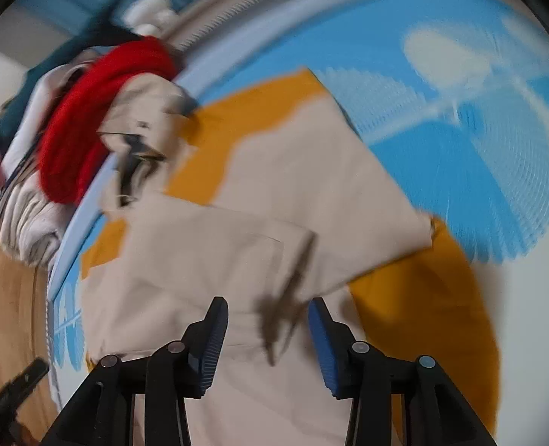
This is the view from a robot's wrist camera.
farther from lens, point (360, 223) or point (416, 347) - Point (360, 223)
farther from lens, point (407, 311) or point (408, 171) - Point (408, 171)
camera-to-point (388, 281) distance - 13 centimetres
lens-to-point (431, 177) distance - 15 centimetres
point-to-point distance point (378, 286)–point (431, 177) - 9 centimetres
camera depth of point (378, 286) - 14 centimetres
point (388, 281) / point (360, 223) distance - 4 centimetres
